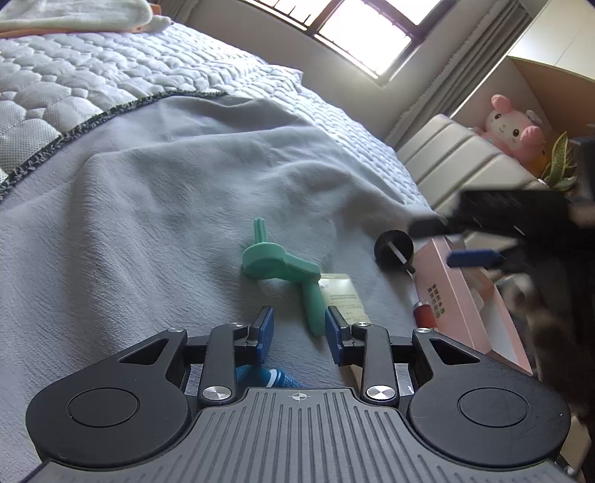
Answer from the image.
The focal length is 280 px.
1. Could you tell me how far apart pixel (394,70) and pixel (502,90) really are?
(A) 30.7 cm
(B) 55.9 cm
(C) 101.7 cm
C
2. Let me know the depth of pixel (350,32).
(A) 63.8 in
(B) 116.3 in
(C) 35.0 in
A
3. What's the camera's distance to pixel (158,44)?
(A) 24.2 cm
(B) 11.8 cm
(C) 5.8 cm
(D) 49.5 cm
D
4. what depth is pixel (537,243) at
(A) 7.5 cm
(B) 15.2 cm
B
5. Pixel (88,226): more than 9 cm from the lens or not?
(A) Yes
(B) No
A
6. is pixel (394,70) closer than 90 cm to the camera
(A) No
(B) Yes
A
